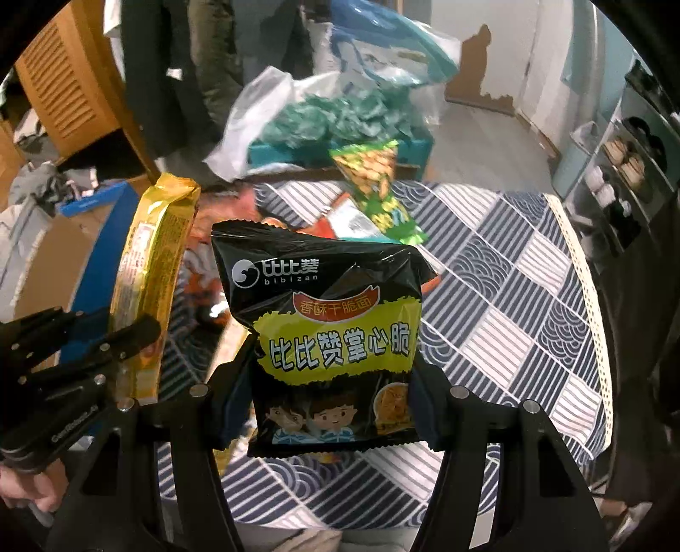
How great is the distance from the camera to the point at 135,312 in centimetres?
13.4

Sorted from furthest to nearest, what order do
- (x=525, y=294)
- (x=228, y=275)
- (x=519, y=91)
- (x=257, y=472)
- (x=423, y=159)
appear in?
(x=519, y=91) > (x=423, y=159) > (x=525, y=294) > (x=257, y=472) > (x=228, y=275)

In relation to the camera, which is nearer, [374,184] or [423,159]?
[374,184]

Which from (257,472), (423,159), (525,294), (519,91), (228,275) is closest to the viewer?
(228,275)

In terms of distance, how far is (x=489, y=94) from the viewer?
1.094m

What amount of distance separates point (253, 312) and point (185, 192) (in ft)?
0.370

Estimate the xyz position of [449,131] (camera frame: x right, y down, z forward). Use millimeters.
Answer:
(585, -698, 1043)

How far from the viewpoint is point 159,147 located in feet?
1.514

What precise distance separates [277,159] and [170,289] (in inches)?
13.74

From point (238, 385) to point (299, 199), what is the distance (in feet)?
0.931

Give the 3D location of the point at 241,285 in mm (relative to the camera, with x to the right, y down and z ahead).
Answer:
(-31, 4, 90)

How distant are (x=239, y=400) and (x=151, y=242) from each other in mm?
119

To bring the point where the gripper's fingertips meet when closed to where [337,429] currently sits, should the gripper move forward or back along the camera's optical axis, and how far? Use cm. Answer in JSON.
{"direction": "back", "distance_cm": 3.5}

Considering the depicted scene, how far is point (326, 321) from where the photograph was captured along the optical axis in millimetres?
92

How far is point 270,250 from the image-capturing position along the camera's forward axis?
9.1 centimetres

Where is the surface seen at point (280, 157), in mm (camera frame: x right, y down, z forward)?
(-86, -209, 427)

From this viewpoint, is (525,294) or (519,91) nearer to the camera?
(525,294)

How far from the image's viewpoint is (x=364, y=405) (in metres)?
0.095

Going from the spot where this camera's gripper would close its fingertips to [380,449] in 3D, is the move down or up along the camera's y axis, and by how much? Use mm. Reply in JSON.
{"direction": "down", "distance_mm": 120}

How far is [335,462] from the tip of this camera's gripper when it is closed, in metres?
0.144

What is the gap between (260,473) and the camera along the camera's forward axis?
18.4 centimetres

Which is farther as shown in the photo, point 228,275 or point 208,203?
point 208,203

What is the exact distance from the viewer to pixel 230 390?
0.250 feet

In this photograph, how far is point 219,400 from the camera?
71mm

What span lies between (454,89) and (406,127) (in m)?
1.295

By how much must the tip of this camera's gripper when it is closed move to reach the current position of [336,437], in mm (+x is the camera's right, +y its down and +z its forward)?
(2, 32, -35)

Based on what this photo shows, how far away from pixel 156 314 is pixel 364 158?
9.78 inches
